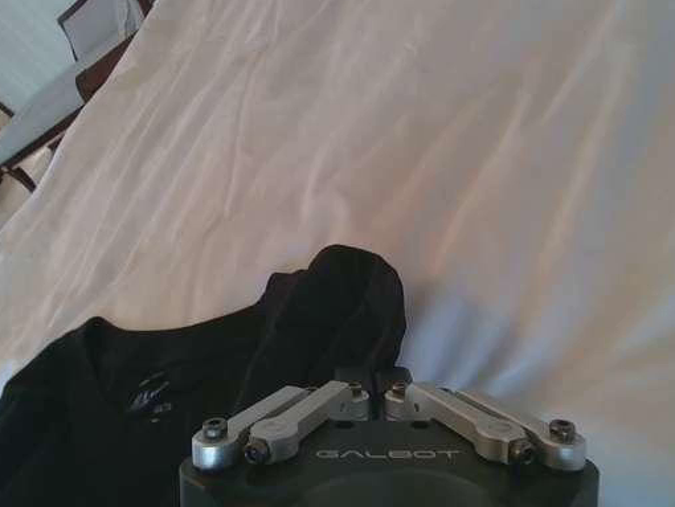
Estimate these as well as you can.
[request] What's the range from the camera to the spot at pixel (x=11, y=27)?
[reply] Its depth is about 351 cm.
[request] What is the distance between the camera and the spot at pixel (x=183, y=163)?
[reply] Looks like 52 cm.
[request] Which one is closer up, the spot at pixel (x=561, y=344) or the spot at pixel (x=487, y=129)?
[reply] That's the spot at pixel (x=561, y=344).
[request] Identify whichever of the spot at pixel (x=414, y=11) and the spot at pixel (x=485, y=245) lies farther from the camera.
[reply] The spot at pixel (x=414, y=11) sits farther back.
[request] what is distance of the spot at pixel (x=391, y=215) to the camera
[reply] I'd estimate 29 cm.
